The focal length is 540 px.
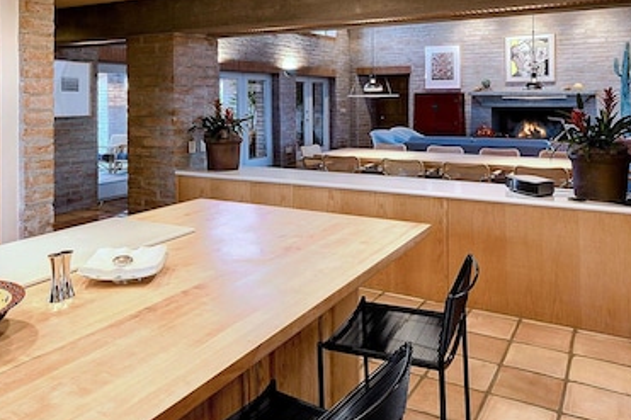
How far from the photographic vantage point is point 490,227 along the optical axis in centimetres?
347

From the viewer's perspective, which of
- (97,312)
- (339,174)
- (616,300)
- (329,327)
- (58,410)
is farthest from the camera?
(339,174)

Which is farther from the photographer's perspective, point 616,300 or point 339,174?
point 339,174

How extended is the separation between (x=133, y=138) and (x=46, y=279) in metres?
3.54

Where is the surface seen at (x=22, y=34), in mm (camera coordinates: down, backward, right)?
(-1039, -3039, -1735)

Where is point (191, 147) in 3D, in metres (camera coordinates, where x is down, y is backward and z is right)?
(-0.58, -4.81, -1.13)

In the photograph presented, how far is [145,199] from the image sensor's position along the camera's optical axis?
16.2 ft

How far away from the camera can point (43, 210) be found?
3.29 meters

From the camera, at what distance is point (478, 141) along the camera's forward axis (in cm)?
768

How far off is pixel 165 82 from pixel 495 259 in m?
3.05

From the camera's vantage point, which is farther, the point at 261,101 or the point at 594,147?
the point at 261,101

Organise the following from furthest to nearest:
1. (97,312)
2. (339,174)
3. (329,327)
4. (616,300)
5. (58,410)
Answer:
(339,174)
(616,300)
(329,327)
(97,312)
(58,410)

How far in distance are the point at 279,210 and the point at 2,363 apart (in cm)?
169

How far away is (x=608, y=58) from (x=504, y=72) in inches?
65.1

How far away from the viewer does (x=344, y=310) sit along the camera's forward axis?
224 cm

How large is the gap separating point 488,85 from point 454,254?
7098mm

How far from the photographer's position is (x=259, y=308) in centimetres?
140

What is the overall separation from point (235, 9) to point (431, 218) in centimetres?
224

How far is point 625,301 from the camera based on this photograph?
10.4ft

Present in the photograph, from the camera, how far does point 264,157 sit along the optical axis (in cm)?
784

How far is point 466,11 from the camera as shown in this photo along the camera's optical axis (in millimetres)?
3401

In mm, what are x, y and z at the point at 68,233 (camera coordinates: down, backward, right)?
(91, -2165, -1000)

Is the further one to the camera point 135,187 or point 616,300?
point 135,187
